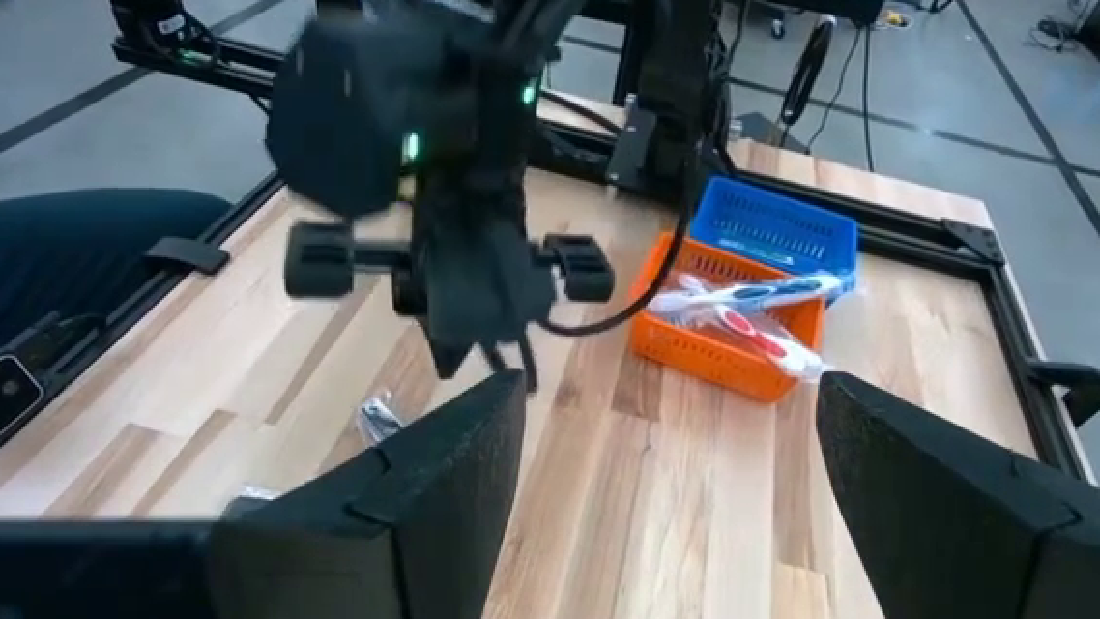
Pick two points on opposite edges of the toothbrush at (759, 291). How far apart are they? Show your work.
True size ≈ 15.3 cm
Opposite edges: (657, 294), (839, 290)
Size in pixels = √((839 - 657)² + (294 - 290)²) = 182 px
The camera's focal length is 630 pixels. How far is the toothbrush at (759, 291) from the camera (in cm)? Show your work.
Depth = focal length · true size / size in pixels = 630 · 15.3 / 182 = 53.0 cm
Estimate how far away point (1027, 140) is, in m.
2.946
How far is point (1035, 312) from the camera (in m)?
2.048
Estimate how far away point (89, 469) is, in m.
0.386
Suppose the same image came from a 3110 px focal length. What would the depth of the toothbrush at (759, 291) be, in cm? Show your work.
Depth = focal length · true size / size in pixels = 3110 · 15.3 / 182 = 261.4 cm
